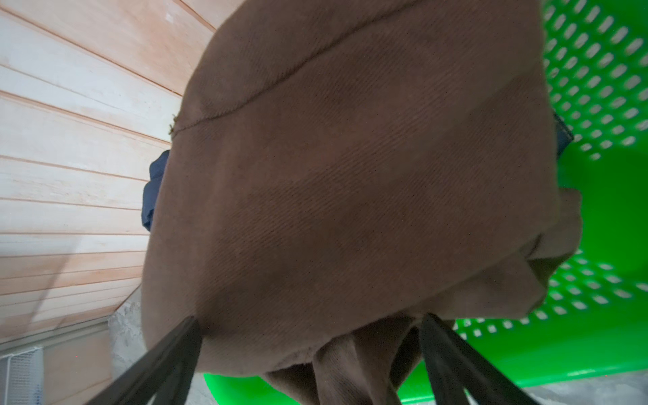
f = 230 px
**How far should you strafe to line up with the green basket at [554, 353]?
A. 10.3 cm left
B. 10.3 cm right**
B

